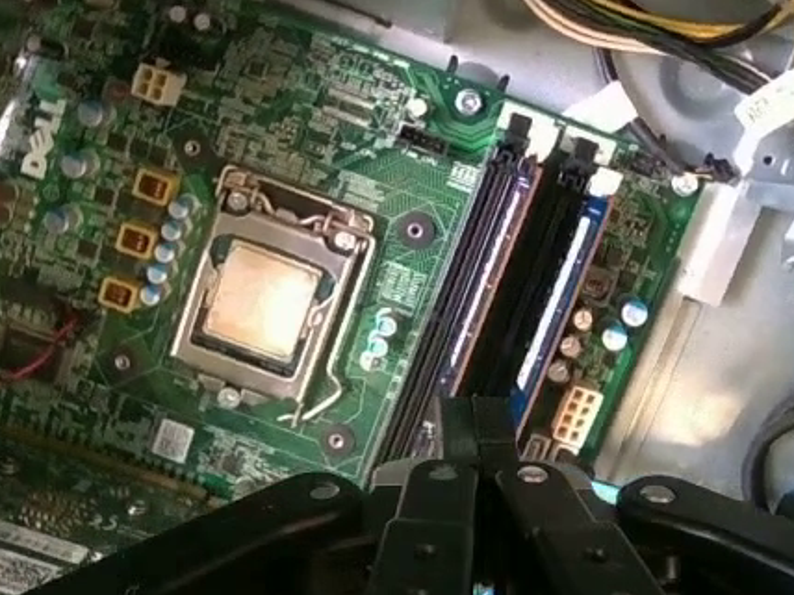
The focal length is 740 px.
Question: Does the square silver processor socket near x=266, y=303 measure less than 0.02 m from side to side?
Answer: no

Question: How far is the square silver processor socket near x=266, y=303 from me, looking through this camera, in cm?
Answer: Looks like 23 cm.

